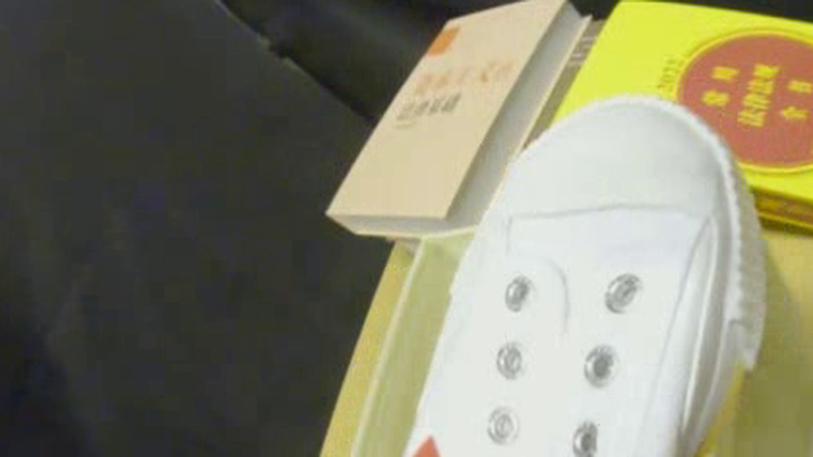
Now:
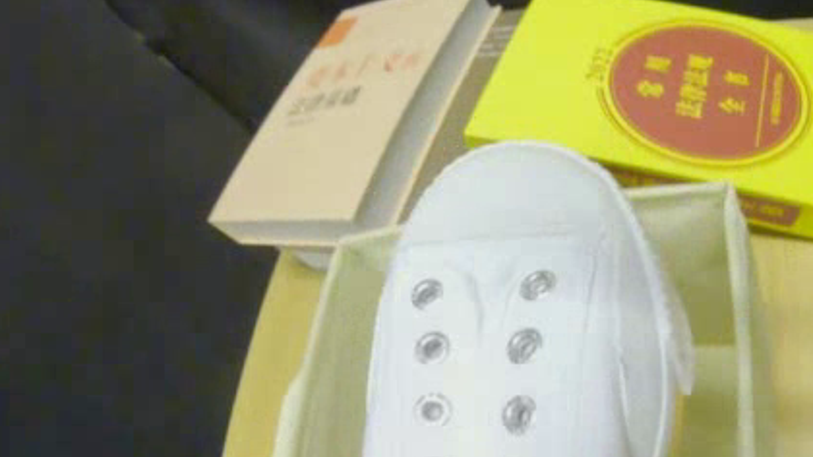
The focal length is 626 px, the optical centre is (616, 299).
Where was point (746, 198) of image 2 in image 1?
[797, 203]
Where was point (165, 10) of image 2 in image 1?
[290, 18]
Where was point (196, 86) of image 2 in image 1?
[322, 86]
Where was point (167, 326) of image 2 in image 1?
[294, 303]
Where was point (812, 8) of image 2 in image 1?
out of view
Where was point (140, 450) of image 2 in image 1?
[256, 413]
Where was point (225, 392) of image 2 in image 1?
[346, 366]
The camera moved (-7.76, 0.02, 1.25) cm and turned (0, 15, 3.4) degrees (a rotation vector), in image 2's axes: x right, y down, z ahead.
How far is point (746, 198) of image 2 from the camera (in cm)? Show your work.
Match in image 1: (797, 203)
Lens distortion: too large to triangulate
Estimated depth ≈ 39.2 cm
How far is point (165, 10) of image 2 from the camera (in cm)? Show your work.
Match in image 1: (290, 18)
Lens distortion: too large to triangulate
Estimated depth ≈ 53.0 cm
